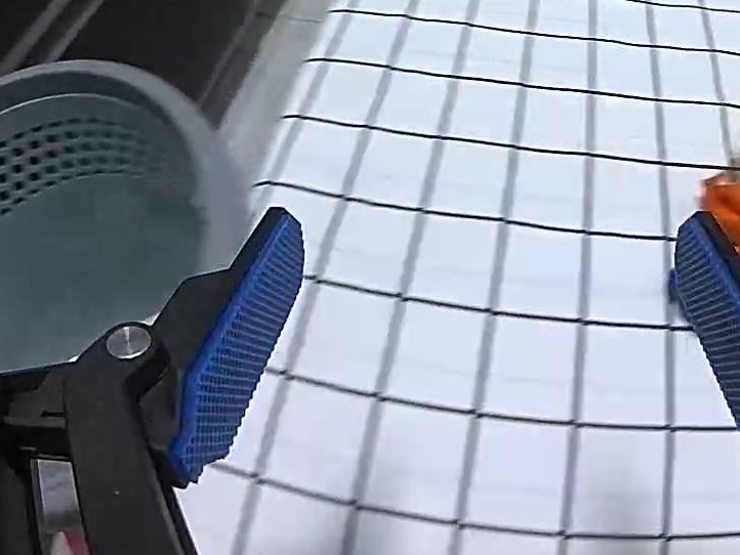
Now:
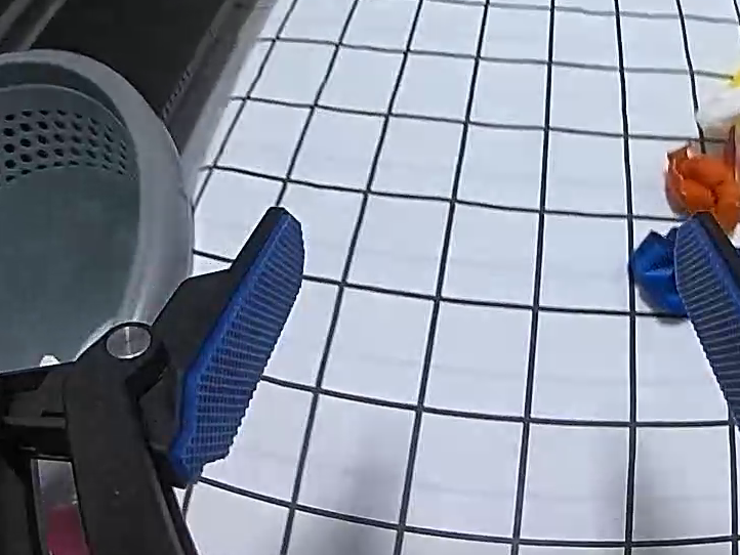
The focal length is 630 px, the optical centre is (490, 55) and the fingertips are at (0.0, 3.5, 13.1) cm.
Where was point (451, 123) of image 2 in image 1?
[500, 147]
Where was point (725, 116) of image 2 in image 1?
out of view
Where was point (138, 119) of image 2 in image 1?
[195, 133]
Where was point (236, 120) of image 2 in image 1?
[291, 137]
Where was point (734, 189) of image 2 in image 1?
out of view
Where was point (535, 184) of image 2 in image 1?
[580, 207]
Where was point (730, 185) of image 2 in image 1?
out of view
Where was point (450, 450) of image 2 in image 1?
[502, 452]
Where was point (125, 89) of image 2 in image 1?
[181, 103]
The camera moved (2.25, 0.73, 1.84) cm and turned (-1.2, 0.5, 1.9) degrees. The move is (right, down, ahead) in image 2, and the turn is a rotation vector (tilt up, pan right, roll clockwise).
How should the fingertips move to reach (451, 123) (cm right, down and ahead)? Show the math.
Match in image 1: (500, 147)
Lens distortion: small
Corrected for the turn = (500, 147) rotated by (1.2, -0.5, -1.9) degrees = (497, 133)
Shift in x = 497 − 451 = 46 px
Pixels from centre = 497 − 490 = 7 px
Depth = (focal length × move right − pixels from centre × move ahead) ÷ shift = (630 × 2.25 − 7 × 1.84) ÷ 46 = (1417.5 − 12.88) ÷ 46 = 1404.62 ÷ 46 = 30.5 cm
Right of the camera = (x − centre x) × depth ÷ focal length = (451 − 490) × 30.5 ÷ 630 = -1.9 cm
Down from the camera = (y − centre y) × depth ÷ focal length = (123 − 55) × 30.5 ÷ 630 = 3.3 cm
From the fingertips = (right, down, depth) − fingertips = (-1.9, 3.3, 30.5) − (0.0, 3.5, 13.1) = (-1.9, -0.2, 17.4) cm
Between the fingers? no
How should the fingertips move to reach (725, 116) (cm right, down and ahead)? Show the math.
Match in image 1: out of view, so can't triangulate
Depth ≈ 27.7 cm
Right of the camera ≈ 10.9 cm
Down from the camera ≈ 2.8 cm
From the fingertips = (right, down, depth) − fingertips = (10.9, 2.8, 27.7) − (0.0, 3.5, 13.1) = (10.9, -0.7, 14.6) cm
Between the fingers? no
